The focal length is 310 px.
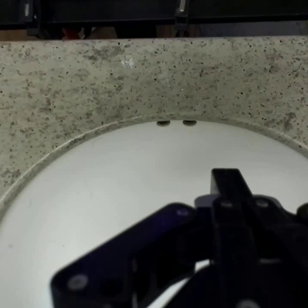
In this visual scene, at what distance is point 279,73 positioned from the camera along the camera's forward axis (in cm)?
35.3

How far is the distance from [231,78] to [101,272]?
0.31 meters

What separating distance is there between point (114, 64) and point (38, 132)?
0.11 metres

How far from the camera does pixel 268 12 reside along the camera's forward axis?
0.43 m

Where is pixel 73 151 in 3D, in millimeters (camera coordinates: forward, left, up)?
(348, 88, 2)

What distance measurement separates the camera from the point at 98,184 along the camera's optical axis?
0.34 metres

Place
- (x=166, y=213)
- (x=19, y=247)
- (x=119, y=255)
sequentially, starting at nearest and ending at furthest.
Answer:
(x=119, y=255) < (x=166, y=213) < (x=19, y=247)

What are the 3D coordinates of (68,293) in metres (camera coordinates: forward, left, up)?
(0.082, 0.022, -0.036)

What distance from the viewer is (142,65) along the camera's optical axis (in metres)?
0.36

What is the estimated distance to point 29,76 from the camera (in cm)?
35.9

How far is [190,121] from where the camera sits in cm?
34.9

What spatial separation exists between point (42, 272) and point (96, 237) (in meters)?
0.07

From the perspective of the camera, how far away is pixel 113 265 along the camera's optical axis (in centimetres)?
9.2

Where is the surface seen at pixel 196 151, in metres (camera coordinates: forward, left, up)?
(0.346, -0.047, 0.002)

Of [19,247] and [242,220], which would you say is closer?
[242,220]

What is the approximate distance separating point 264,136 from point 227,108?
5.1cm

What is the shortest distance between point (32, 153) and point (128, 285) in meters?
0.29

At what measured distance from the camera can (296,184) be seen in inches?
13.28

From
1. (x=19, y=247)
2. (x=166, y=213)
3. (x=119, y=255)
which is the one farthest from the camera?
(x=19, y=247)

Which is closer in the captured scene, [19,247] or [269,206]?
[269,206]

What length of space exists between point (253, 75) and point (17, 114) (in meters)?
0.27

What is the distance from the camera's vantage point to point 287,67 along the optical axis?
353mm

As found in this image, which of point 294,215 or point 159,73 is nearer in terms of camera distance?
point 294,215
